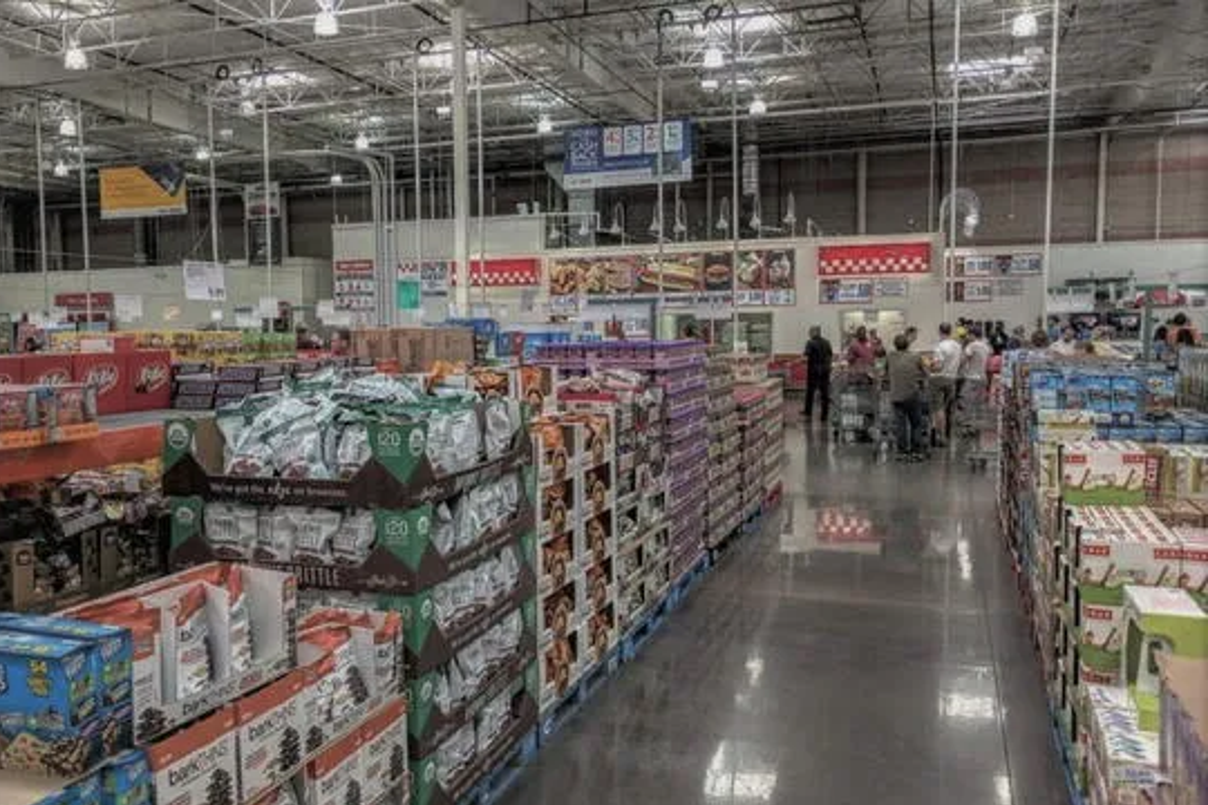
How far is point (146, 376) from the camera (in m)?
5.871
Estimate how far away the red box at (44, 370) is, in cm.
574.6
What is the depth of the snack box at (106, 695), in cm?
235.5
